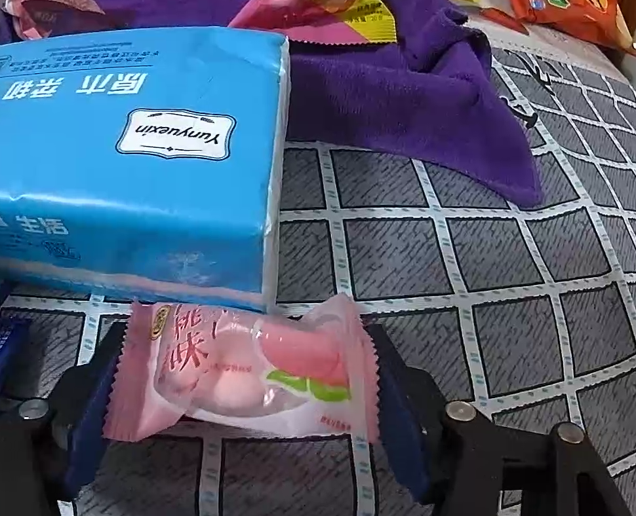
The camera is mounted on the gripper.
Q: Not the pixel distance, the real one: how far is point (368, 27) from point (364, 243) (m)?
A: 0.141 m
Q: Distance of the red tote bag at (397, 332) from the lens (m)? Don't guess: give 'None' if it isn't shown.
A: None
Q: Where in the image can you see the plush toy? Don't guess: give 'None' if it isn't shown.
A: None
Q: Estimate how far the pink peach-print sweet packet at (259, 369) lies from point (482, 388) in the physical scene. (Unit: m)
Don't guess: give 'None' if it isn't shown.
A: 0.077 m
